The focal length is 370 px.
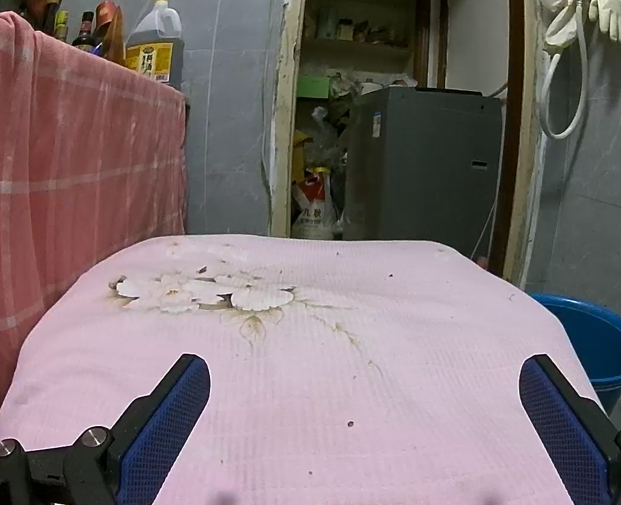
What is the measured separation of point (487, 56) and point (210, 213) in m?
1.372

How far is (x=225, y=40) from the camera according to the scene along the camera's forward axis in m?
0.767

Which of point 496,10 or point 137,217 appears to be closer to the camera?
point 137,217

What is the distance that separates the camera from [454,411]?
17.1 cm

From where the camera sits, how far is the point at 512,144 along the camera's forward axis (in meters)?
0.979

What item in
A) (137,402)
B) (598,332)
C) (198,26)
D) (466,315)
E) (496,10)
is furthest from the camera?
(496,10)

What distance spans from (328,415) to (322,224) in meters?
1.687

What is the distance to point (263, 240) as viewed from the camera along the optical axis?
50.2 centimetres

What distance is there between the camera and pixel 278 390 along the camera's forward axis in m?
0.191

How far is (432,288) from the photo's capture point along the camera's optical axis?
1.098 ft

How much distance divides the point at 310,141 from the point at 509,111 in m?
1.031

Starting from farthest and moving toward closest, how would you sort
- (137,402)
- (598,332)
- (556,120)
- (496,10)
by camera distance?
(496,10), (556,120), (598,332), (137,402)

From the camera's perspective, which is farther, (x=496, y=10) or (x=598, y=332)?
(x=496, y=10)

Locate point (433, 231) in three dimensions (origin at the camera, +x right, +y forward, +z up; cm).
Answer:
(46.3, 133.9, 8.1)

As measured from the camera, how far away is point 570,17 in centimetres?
65.7

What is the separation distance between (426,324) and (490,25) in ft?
5.387

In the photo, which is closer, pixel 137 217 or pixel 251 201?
pixel 137 217

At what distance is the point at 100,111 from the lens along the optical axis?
1.208ft

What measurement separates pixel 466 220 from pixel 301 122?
3.185 feet

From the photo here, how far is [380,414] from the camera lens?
171 mm

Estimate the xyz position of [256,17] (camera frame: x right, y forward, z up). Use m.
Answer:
(-0.149, 0.758, 0.562)

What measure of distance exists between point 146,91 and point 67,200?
262mm

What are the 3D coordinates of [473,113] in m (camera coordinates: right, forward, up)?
(0.604, 1.232, 0.533)
